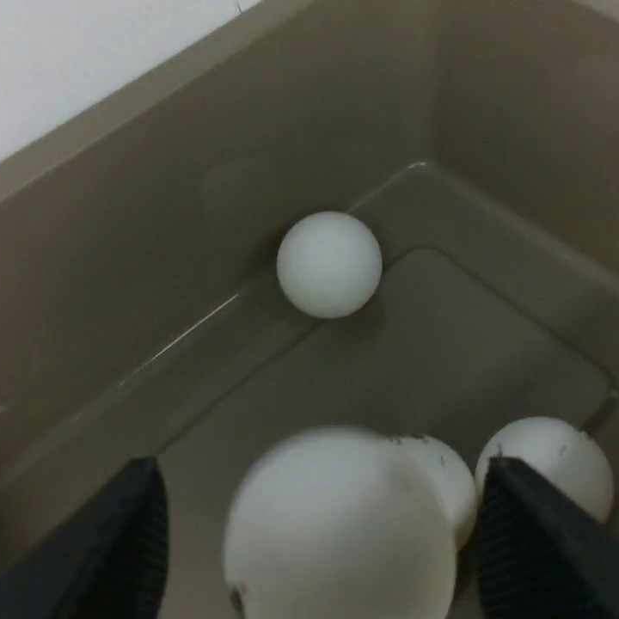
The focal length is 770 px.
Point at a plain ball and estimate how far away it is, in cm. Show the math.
Position in the image: (327, 256)
Endpoints: (329, 211), (329, 318)
Size in the image = 318 - 211 = 107 px
Physical size ≈ 4.2 cm
Distance from the camera = focal length · physical size / size in the image = 770 · 4.2 / 107 = 30.2 cm
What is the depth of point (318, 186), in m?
0.307
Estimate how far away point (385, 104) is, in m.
0.308
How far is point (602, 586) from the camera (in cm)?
8.1
